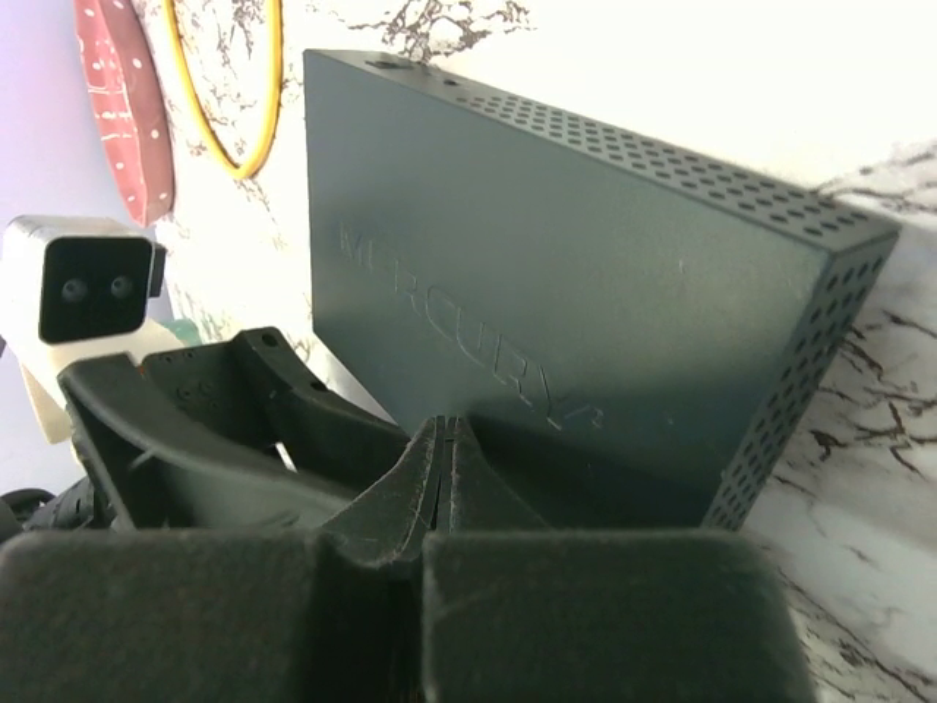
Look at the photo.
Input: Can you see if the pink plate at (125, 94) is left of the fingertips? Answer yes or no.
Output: yes
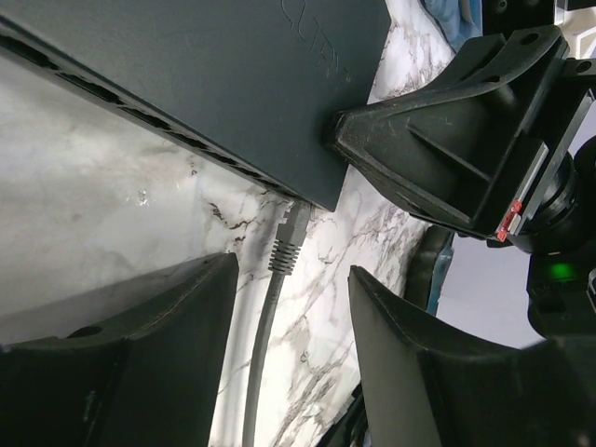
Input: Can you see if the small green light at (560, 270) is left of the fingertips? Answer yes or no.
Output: no
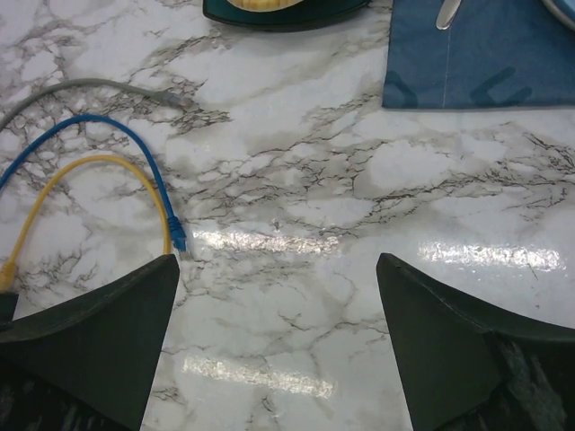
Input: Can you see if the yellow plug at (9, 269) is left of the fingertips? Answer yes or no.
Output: yes
